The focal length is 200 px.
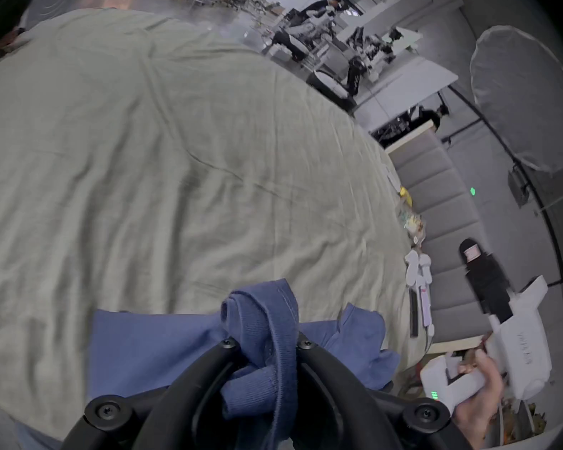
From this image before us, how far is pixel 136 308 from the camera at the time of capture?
146mm

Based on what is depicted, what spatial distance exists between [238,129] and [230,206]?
17.2 centimetres

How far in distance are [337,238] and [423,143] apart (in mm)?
1058

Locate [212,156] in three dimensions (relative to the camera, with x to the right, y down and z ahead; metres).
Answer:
(-0.100, -0.103, 0.279)

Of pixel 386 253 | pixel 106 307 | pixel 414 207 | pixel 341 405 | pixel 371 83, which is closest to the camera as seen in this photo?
pixel 341 405

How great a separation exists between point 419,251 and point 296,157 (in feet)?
2.572

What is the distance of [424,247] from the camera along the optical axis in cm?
83.4

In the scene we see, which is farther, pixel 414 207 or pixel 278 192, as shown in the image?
pixel 414 207

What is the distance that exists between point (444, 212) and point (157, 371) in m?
1.138

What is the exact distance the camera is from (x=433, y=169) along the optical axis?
880 millimetres

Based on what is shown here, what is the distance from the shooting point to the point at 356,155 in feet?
2.340

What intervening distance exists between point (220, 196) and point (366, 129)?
3.061 meters

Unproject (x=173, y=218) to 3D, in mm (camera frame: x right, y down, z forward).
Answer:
(-121, -9, 207)

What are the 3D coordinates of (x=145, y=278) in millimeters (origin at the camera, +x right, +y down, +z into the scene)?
(-132, 50, 164)

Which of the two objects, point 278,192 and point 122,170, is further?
point 278,192

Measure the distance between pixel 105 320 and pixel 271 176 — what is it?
31.0cm

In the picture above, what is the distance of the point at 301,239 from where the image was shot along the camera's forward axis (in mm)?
327

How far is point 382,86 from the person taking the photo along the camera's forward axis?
2662mm

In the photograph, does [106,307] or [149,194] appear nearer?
[106,307]

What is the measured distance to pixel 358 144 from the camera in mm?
802

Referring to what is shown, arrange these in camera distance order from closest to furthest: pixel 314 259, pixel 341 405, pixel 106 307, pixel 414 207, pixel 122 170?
pixel 341 405 → pixel 106 307 → pixel 122 170 → pixel 314 259 → pixel 414 207

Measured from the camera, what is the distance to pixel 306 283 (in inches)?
11.70

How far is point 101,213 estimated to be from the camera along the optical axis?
0.507 feet
